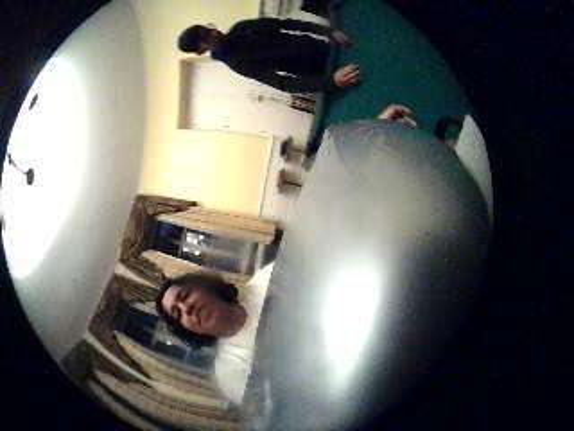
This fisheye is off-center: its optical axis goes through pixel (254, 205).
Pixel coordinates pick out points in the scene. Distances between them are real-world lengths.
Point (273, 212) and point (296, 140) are 1.4 m apart.
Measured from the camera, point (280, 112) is 2.2 m away.
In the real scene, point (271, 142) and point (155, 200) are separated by 2.5 m, point to point.
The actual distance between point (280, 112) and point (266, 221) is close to 2.0 m.
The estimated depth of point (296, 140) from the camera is 2.3 m.
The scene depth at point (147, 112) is 2.2 m.
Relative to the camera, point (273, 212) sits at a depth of 2.6 m.
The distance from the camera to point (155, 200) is 2.4 m.
